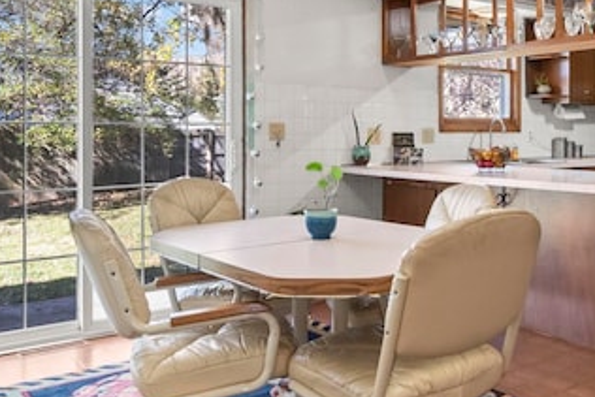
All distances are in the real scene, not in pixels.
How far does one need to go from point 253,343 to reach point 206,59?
2581 mm

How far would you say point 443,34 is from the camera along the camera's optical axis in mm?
4358

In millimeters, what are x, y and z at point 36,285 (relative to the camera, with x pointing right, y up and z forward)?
(-1427, -463, 4066)

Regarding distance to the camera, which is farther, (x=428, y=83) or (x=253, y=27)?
(x=428, y=83)

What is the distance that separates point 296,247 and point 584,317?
1870 millimetres

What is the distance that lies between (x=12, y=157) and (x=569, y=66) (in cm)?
455

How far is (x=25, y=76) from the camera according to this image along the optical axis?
3.88 metres

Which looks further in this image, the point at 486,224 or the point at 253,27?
the point at 253,27

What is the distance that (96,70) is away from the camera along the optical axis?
4045 mm

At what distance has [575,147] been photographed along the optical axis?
6329 millimetres

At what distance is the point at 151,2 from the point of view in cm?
417

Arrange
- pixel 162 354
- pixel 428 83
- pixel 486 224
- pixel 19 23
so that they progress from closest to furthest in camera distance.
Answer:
pixel 486 224
pixel 162 354
pixel 19 23
pixel 428 83

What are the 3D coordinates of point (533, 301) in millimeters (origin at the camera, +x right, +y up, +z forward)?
(1391, -612, 3837)

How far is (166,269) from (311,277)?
4.14 ft

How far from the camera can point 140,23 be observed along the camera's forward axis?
4152mm

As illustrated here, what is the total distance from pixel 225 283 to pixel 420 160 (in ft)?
8.04

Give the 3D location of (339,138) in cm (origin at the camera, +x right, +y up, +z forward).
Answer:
(31, 44, 482)

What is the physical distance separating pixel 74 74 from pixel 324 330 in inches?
80.8

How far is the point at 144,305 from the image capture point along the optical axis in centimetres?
220

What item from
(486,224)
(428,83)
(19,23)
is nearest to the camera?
(486,224)

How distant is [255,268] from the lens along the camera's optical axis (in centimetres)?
220

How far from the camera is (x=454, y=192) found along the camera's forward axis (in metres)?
2.76
